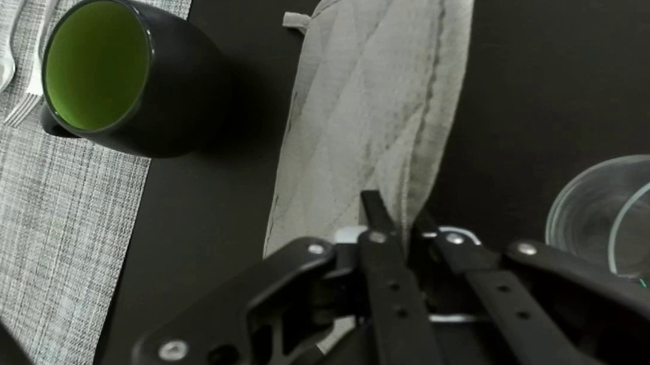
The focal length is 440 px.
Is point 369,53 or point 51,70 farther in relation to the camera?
point 51,70

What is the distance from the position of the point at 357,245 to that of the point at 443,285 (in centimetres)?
2.6

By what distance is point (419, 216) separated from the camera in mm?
148

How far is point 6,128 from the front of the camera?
1.401ft

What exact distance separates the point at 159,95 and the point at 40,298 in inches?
10.96

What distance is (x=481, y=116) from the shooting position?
292 millimetres

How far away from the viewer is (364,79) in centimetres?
18.3

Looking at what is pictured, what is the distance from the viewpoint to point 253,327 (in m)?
0.094

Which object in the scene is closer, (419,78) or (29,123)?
(419,78)

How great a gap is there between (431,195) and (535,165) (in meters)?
0.067

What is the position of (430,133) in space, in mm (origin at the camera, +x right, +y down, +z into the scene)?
(39, -18, 162)

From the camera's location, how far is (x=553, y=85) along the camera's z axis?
0.280 meters

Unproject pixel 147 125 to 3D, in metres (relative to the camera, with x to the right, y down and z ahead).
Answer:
(-0.110, -0.035, 0.265)

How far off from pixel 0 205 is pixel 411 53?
450 millimetres

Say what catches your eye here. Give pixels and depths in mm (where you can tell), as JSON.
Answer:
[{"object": "glass", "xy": [625, 221]}, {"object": "mat", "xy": [367, 96], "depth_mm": 182}]

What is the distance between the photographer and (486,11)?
294 millimetres

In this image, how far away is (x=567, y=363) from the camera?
0.075 m

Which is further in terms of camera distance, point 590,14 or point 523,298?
point 590,14
